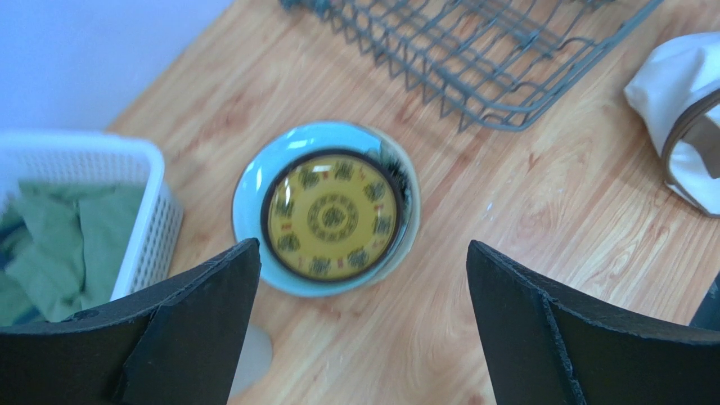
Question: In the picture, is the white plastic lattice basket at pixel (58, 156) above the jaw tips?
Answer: Yes.

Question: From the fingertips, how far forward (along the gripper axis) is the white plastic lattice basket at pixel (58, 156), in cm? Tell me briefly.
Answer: 21.4 cm in the pointing direction.

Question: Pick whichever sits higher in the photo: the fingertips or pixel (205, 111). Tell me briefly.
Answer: Pixel (205, 111) is higher in the photo.

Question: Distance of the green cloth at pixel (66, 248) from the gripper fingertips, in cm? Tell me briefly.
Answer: 41.0 cm in a straight line.

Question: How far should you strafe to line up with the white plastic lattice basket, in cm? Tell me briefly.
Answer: Looks like 34.1 cm to the left.

